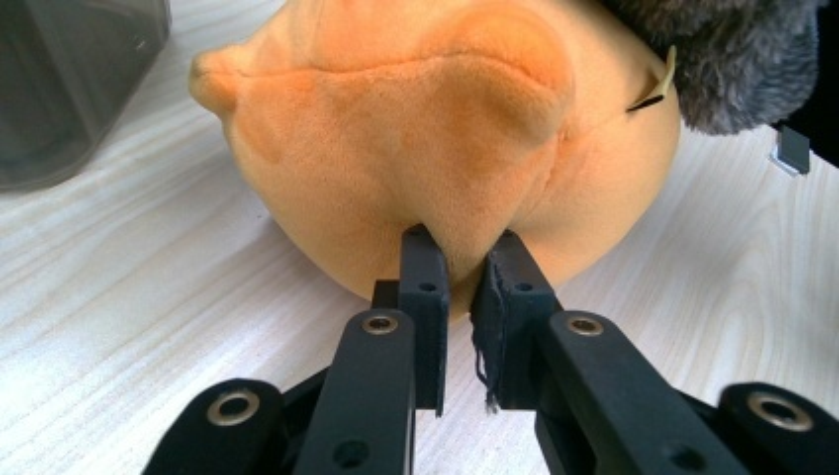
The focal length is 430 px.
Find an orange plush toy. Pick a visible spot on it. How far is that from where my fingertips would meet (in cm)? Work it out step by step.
Where the fingertips would meet: pixel (456, 266), depth ≈ 11.4 cm
Orange plush toy: pixel (430, 113), depth ≈ 8.6 cm
Ahead = object depth − fingertip depth = 8.6 − 11.4 = -2.8 cm
Right of the fingertips ≈ -0.7 cm
Down from the fingertips ≈ -3.2 cm
Total distance = √(ahead² + right² + down²) = √((-2.8)² + (-0.7)² + (-3.2)²) = 4.3 cm
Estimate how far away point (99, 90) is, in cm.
16.1
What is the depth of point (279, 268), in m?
0.161
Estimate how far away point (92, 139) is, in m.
0.163
